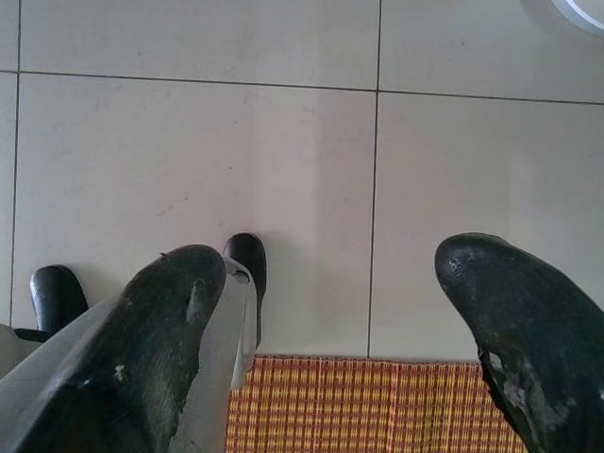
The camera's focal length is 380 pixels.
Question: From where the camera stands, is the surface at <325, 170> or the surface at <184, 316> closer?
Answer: the surface at <184, 316>

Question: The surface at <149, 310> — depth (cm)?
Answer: ~6.6 cm

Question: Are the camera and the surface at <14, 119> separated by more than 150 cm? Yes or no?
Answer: no

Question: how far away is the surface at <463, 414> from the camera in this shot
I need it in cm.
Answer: ~66.0 cm

